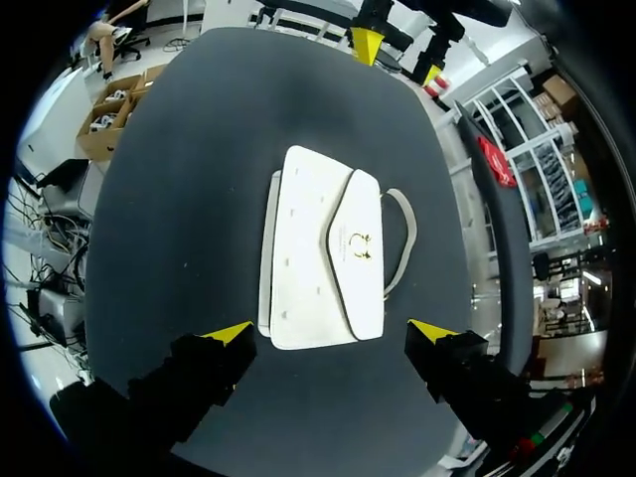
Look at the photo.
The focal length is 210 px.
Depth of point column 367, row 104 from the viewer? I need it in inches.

Around 15.1 inches.

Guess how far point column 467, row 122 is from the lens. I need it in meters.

Around 0.814 meters.

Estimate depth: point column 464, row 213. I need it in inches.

Around 79.3 inches.

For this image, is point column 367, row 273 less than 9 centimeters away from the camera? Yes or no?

No.

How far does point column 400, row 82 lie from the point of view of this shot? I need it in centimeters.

Around 52.1 centimeters.

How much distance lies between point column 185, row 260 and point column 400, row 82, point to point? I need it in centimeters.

Around 76.8 centimeters.

